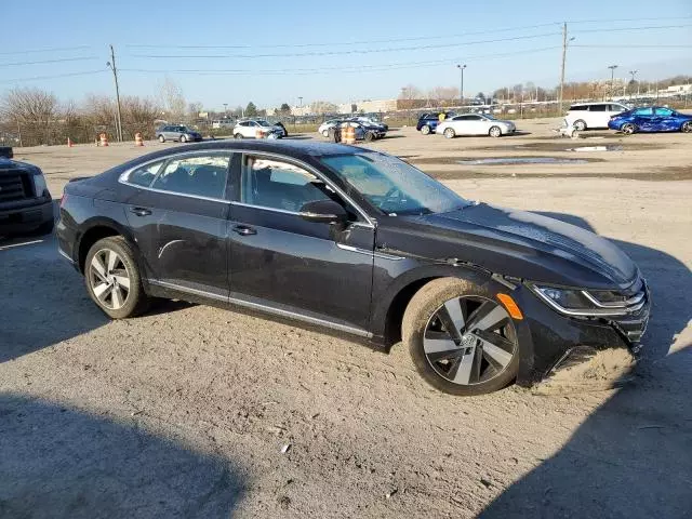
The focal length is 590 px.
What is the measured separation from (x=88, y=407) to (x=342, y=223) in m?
1.95

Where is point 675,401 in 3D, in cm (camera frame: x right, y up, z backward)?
(199, -86, -355)

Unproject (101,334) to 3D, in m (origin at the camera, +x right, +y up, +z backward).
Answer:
(-1.98, -0.61, -4.77)

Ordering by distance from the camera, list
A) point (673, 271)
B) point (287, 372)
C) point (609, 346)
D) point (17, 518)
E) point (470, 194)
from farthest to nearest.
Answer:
1. point (470, 194)
2. point (673, 271)
3. point (287, 372)
4. point (609, 346)
5. point (17, 518)

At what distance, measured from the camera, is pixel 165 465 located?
299 cm

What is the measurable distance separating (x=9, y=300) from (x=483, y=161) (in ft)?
55.6

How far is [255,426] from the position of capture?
3371 mm

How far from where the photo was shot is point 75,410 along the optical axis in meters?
3.55

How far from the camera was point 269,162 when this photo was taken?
175 inches

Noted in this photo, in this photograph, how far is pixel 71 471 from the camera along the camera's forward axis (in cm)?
293

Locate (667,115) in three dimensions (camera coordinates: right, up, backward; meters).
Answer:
(18.22, 8.18, -33.38)

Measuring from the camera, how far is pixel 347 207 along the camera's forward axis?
159 inches

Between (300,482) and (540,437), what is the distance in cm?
134

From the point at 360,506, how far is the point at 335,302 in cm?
154

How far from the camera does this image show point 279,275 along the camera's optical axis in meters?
4.15

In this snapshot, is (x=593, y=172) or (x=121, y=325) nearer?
(x=121, y=325)

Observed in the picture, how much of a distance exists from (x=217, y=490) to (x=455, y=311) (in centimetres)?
169

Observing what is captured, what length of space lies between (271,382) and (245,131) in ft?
139

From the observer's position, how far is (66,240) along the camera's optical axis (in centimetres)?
542

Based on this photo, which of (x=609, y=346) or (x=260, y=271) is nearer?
(x=609, y=346)

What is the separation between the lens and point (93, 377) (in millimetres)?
3986

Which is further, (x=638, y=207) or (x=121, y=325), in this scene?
(x=638, y=207)

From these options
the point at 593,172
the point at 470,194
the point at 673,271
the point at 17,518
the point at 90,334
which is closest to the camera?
the point at 17,518
